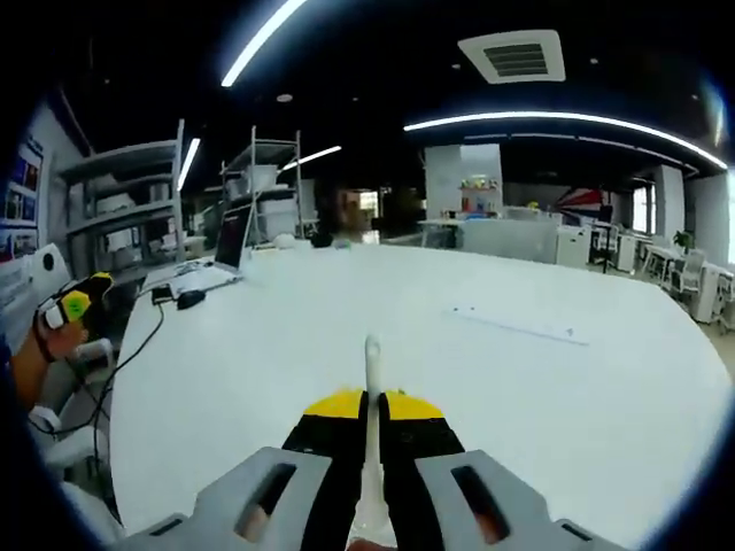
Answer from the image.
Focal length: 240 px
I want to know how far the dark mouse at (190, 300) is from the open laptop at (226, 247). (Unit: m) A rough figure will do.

Around 0.4 meters

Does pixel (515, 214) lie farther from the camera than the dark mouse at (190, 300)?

Yes

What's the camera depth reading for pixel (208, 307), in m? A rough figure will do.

Around 0.5 meters

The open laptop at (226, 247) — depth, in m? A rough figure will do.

Around 0.8 meters

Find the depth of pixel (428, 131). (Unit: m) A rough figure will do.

Around 4.3 meters

